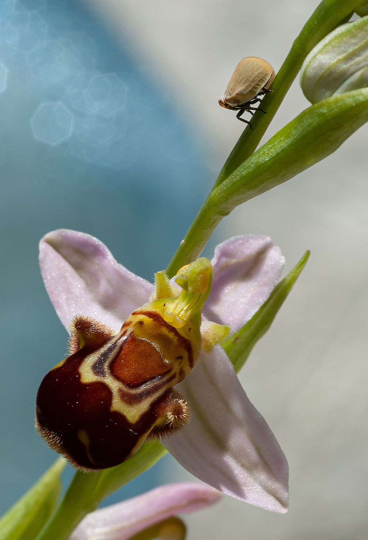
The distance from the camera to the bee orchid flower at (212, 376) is 7.1cm.
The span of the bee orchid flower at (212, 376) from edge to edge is 2.1cm.
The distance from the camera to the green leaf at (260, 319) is 7.6cm.
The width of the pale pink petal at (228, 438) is 0.7cm.
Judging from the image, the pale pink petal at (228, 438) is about 1.1cm long.
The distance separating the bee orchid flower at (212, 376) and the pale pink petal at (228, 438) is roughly 0.5cm.
